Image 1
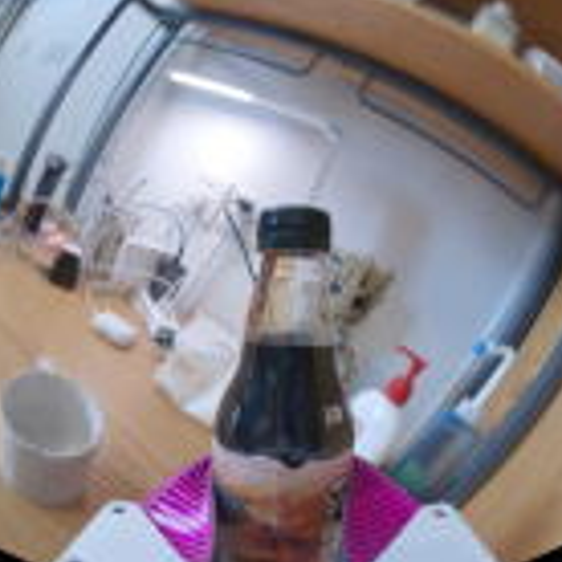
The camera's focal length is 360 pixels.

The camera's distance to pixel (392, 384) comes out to 34 cm.
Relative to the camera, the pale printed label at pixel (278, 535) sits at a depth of 9 cm.
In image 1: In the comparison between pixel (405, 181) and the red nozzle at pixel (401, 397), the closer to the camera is the red nozzle at pixel (401, 397).
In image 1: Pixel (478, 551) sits 6 cm from the camera.
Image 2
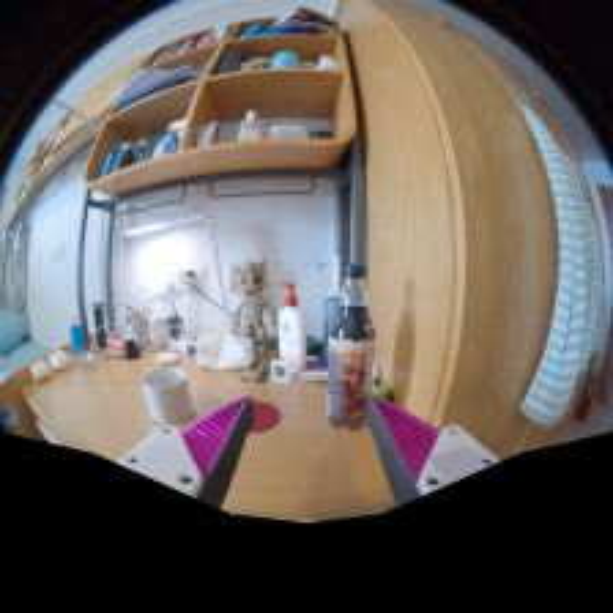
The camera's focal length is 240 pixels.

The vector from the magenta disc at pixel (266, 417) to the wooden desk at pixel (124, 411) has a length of 27 cm.
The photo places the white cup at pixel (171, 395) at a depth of 30 cm.
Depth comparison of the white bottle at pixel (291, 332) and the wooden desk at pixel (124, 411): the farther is the white bottle.
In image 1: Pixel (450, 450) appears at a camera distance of 37 cm.
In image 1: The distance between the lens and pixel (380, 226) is 57 cm.
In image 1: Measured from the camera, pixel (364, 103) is 45 cm away.
